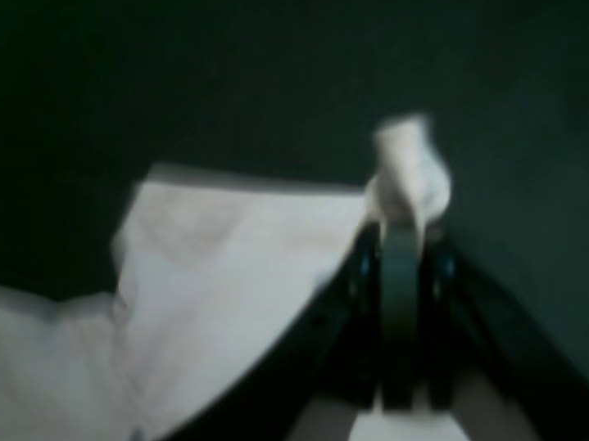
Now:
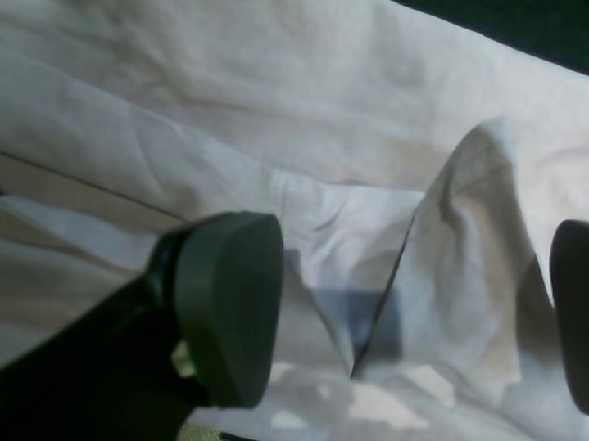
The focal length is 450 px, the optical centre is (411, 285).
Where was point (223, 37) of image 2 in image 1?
[13, 427]
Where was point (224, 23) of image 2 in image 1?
[14, 415]
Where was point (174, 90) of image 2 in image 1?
out of view
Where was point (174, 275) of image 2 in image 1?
on the gripper
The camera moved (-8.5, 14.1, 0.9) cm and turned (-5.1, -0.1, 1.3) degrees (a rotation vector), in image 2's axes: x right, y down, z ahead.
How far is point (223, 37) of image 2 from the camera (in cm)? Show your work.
Same point in image 1: (13, 427)
Lens distortion: small
Without the rotation = (13, 427) rotated by (5.1, 0.1, -1.3) degrees = (27, 393)
Parallax in y = 393 − 37 = 356 px
Pixels from centre = 393 − 285 = 108 px
Depth = (focal length × move down − pixels from centre × move ahead) ÷ parallax = (450 × 14.1 − 108 × 0.9) ÷ 356 = (6345 − 97.2) ÷ 356 = 6247.8 ÷ 356 = 17.6 cm
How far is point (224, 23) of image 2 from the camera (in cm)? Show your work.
Same point in image 1: (14, 415)
Lens distortion: small
Without the rotation = (14, 415) rotated by (5.1, 0.1, -1.3) degrees = (27, 381)
Parallax in y = 381 − 23 = 358 px
Pixels from centre = 381 − 285 = 96 px
Depth = (focal length × move down − pixels from centre × move ahead) ÷ parallax = (450 × 14.1 − 96 × 0.9) ÷ 358 = (6345 − 86.4) ÷ 358 = 6258.6 ÷ 358 = 17.5 cm
